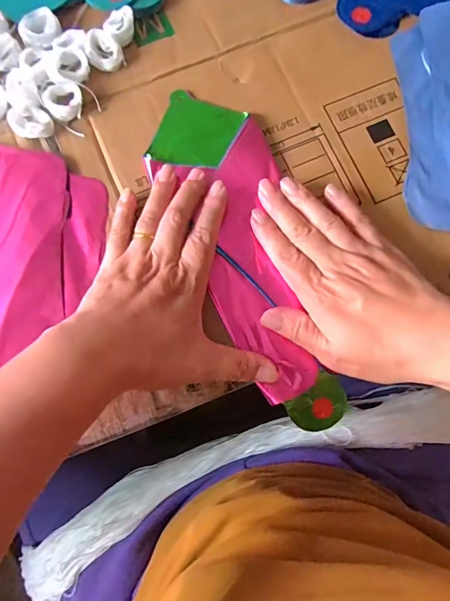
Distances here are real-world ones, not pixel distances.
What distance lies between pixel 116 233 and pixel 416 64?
0.272 m

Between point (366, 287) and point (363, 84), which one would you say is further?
point (363, 84)

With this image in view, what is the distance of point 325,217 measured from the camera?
0.939 ft

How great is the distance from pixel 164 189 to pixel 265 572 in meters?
0.262

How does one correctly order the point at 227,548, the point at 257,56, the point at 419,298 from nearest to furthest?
the point at 419,298, the point at 227,548, the point at 257,56

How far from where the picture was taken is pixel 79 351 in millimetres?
226

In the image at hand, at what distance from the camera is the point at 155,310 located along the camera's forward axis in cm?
25.5

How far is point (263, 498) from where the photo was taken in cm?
33.5

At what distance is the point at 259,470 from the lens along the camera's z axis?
0.395 m

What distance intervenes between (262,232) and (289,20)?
0.191 meters

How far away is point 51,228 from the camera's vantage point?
12.00 inches

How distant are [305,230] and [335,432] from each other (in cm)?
24.5

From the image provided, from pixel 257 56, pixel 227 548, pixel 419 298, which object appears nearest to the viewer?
pixel 419 298

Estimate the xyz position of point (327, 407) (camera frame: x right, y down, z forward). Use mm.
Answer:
(74, 76, 295)

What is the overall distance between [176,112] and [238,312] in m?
0.166

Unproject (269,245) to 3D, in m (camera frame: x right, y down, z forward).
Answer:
(0.032, -0.039, 0.290)

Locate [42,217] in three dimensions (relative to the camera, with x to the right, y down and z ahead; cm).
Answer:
(-13.5, -6.1, 30.6)

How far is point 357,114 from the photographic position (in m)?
0.325

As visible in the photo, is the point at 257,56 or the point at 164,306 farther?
the point at 257,56

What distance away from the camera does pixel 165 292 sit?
0.865 feet

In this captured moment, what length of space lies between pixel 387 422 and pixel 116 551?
0.300 metres

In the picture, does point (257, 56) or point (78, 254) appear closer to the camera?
point (78, 254)

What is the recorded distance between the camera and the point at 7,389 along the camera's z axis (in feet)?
0.660
